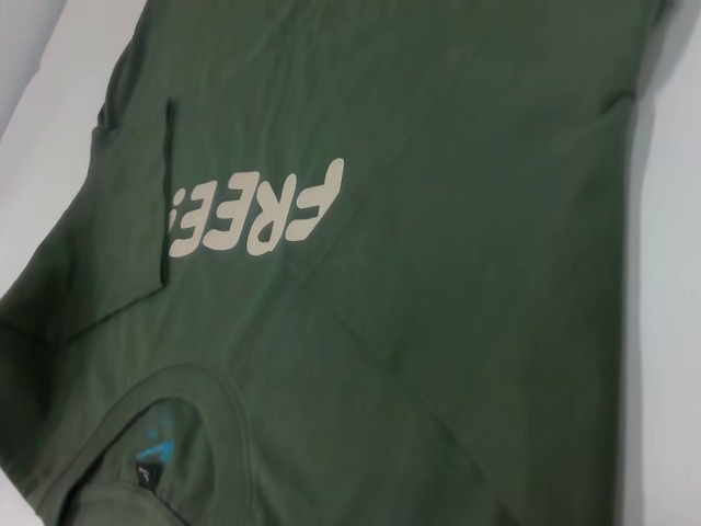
In terms of distance from the camera, does the surface at (98,315) exceed the surface at (666,338)? Reply YES or NO.
Answer: YES
Tell me how far into the scene the surface at (655,450) sits, measured from the camera. (Unit: centimeters) Reply in plain English.
Answer: The camera is 20.4 cm from the surface at (655,450).
Which has the lower depth value, the surface at (323,418) or the surface at (174,161)? Reply in plain English.
Answer: The surface at (323,418), I think.
Find the distance between the surface at (666,338) and the surface at (358,351). (Unit: centimeters) Reply in plain English.
Answer: They're about 12.9 cm apart.
Let me know the depth of the surface at (358,351). (Unit: centimeters) Reply in plain English.
Answer: Its depth is about 29.7 cm.
Tell me the distance between the camera and the surface at (133,319). (Unit: centimeters) Reply in plain English.
Answer: About 44.7 cm from the camera.
